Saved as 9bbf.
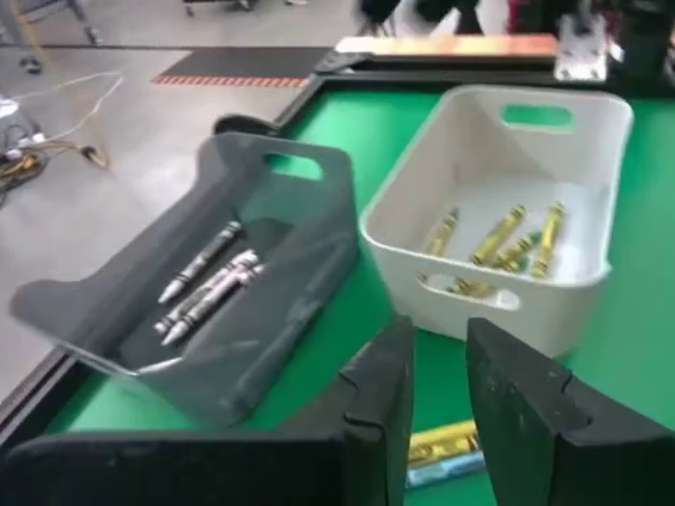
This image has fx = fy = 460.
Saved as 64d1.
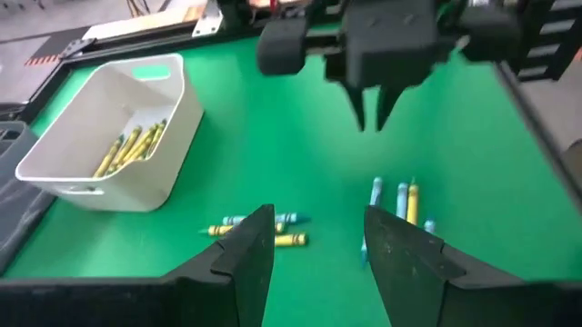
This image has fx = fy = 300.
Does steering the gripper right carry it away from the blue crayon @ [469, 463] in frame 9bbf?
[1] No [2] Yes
[1]
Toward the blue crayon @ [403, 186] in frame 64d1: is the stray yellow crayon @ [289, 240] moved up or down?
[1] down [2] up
[2]
